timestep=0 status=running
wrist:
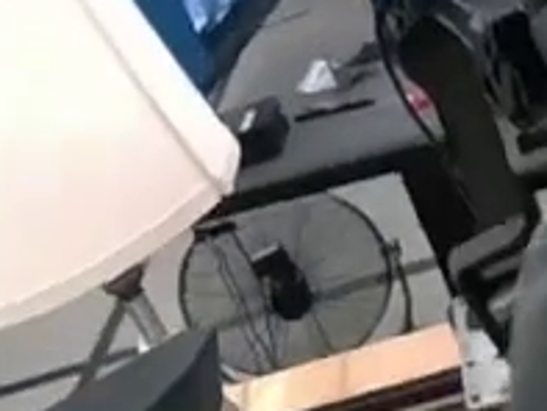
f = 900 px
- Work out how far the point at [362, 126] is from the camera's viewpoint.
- 130 centimeters
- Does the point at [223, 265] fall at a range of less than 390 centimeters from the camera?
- Yes
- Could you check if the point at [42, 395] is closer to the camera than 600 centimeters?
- Yes
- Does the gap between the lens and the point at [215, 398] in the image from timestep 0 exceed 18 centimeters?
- No
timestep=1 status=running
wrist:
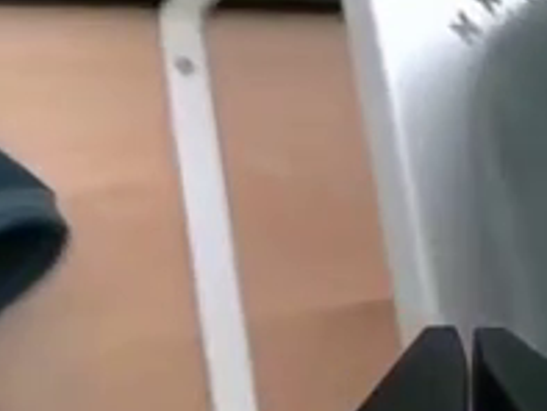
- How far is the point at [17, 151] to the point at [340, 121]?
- 12 centimeters
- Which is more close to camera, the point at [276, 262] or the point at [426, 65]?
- The point at [426, 65]
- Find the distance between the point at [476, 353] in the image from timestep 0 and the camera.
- 93 centimeters
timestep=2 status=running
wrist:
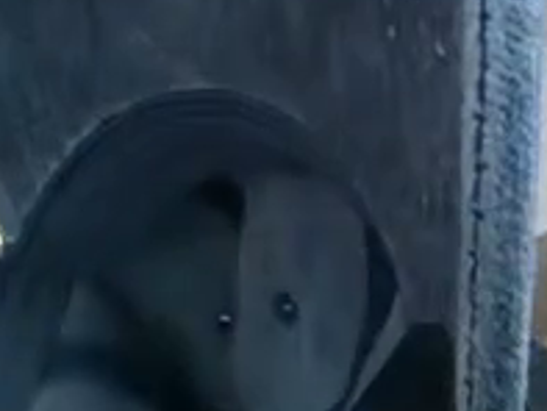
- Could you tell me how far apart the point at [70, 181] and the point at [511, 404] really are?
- 13 centimeters
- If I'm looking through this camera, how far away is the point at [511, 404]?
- 8 centimeters
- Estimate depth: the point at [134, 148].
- 19 centimeters
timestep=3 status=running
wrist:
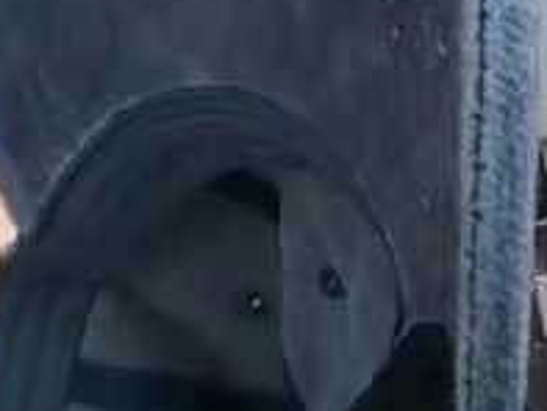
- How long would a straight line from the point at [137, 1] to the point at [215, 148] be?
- 3 centimeters
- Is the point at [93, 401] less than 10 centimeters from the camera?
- No
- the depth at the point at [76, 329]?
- 19 centimeters
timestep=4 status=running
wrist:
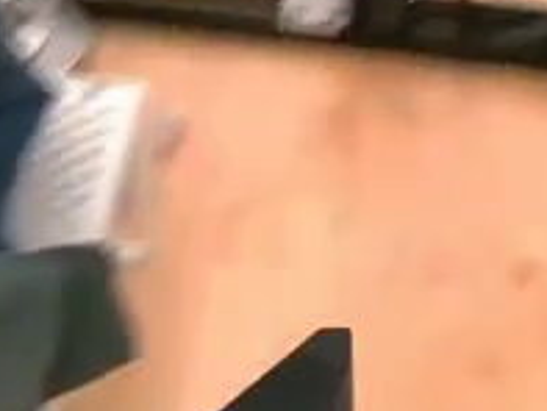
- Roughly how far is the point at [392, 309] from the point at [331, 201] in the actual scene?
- 10 centimeters
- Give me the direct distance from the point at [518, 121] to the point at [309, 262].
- 23 centimeters
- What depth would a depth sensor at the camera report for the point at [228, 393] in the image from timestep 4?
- 53 centimeters
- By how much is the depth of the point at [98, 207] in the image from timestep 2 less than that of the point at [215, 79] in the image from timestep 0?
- 117 centimeters
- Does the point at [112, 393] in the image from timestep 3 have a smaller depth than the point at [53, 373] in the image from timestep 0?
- Yes
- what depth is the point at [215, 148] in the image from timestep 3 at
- 18 centimeters
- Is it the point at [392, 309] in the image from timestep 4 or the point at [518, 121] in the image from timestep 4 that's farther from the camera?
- The point at [518, 121] in the image from timestep 4
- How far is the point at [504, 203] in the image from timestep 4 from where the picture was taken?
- 65 centimeters
